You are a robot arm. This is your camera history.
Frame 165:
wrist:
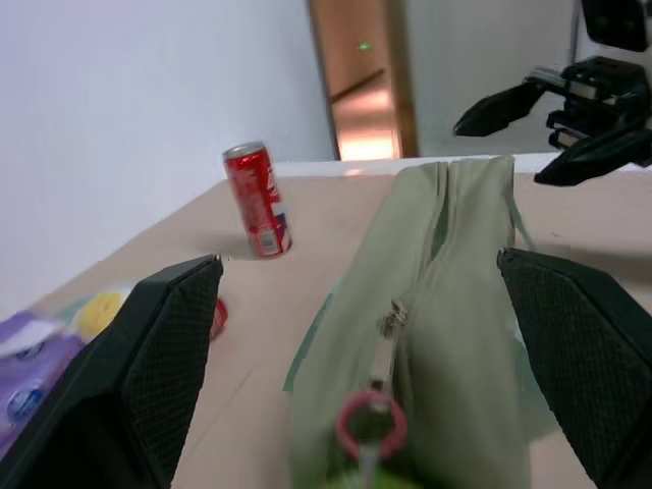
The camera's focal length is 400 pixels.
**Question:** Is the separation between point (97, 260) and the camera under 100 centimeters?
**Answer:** Yes

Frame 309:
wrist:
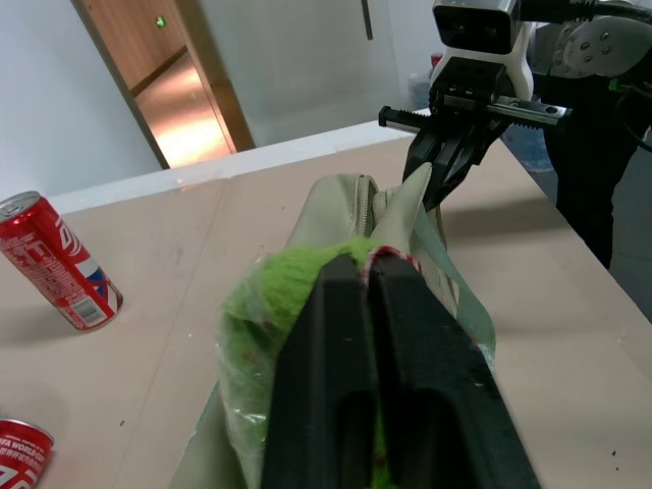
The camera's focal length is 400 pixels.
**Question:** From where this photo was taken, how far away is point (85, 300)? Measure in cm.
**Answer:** 38.5 centimeters

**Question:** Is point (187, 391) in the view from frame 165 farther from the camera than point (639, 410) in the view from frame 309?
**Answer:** No

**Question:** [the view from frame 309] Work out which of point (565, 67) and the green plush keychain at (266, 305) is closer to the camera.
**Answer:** The green plush keychain at (266, 305)

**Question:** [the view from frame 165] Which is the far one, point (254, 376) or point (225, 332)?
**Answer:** Point (225, 332)

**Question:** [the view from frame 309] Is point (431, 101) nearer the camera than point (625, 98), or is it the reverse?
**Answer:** Point (431, 101)

